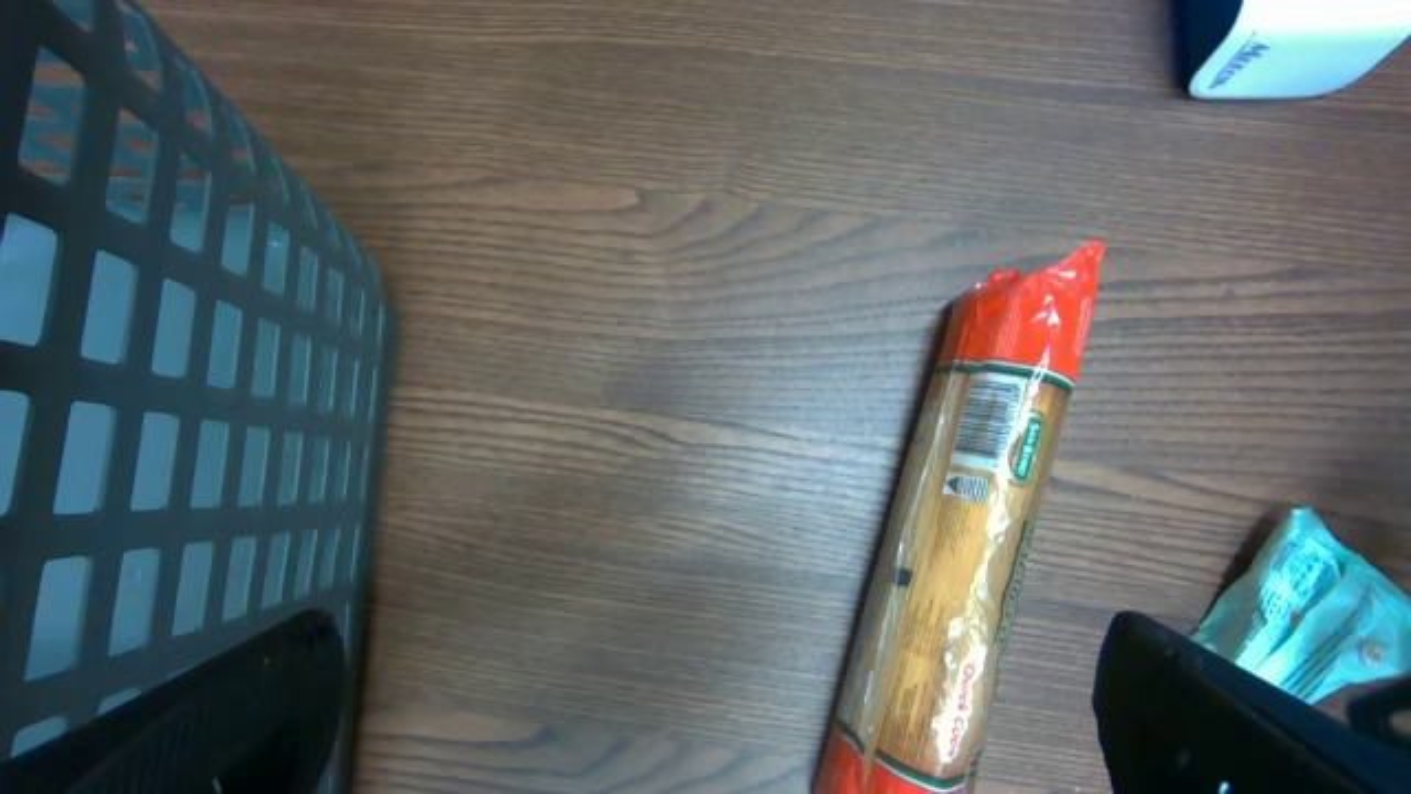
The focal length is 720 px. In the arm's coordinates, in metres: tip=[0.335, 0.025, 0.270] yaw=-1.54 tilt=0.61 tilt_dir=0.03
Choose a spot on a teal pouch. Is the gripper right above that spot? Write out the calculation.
Teal pouch: at (1306, 620)
Spot straight below the gripper: (705, 547)
Offset right in the picture ≈ 0.278 m
Offset up in the picture ≈ -0.031 m
Picture right, in the arm's axes = (cos(yaw), sin(yaw)) = (cos(-1.54), sin(-1.54)) = (0.031, -1.000)
Picture up, in the arm's axes = (-sin(yaw), cos(yaw)) = (1.000, 0.031)
Move = offset right · picture right + offset up · picture up = 0.278 · (0.031, -1.000) + (-0.031) · (1.000, 0.031) = (-0.022, -0.279) m
New position = tip + move = (0.335, 0.025) + (-0.022, -0.279) = (0.313, -0.254) m
Distance to move = √((-0.022)² + (-0.279)²) = 0.280 m
Lined up (within 0.02 m)? 0.280 ≥ 0.02, so no
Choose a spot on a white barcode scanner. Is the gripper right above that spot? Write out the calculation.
White barcode scanner: at (1262, 47)
Spot straight below the gripper: (705, 547)
Offset right in the picture ≈ 0.276 m
Offset up in the picture ≈ 0.249 m
Picture right, in the arm's axes = (cos(yaw), sin(yaw)) = (cos(-1.54), sin(-1.54)) = (0.031, -1.000)
Picture up, in the arm's axes = (-sin(yaw), cos(yaw)) = (1.000, 0.031)
Move = offset right · picture right + offset up · picture up = 0.276 · (0.031, -1.000) + 0.249 · (1.000, 0.031) = (0.258, -0.268) m
New position = tip + move = (0.335, 0.025) + (0.258, -0.268) = (0.593, -0.243) m
Distance to move = √(0.258² + (-0.268)²) = 0.372 m
Lined up (within 0.02 m)? 0.372 ≥ 0.02, so no
